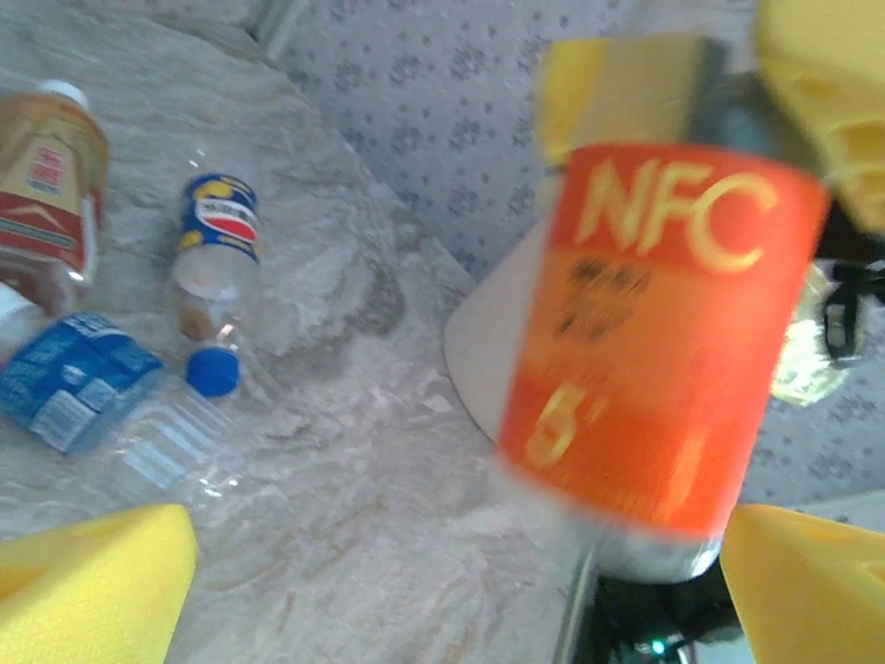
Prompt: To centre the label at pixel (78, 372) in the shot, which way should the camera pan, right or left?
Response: Left.

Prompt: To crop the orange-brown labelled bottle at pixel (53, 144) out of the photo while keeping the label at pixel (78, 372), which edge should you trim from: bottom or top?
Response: Top.

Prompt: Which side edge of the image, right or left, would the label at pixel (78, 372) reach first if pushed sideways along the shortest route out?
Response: Left.

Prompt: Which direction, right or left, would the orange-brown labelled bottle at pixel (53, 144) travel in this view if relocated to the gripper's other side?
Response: Right.

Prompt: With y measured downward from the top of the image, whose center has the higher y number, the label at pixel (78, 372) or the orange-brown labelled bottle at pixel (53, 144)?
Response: The label.

